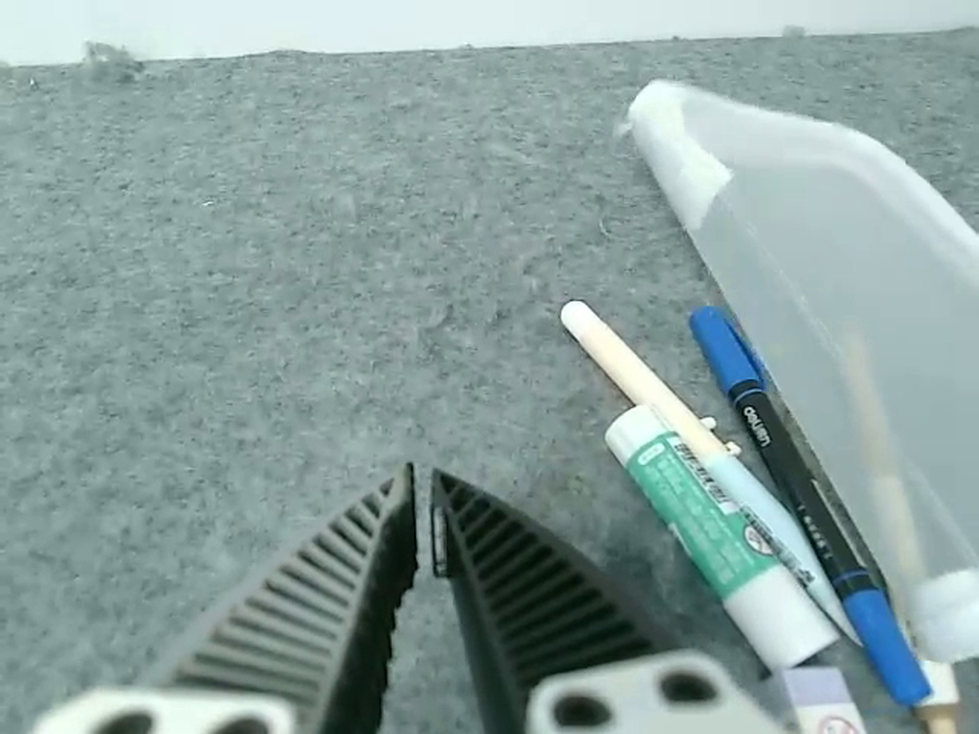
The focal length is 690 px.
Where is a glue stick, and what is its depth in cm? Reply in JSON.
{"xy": [770, 607], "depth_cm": 18.3}
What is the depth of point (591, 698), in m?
0.074
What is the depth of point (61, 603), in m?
0.210
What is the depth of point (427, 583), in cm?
21.0
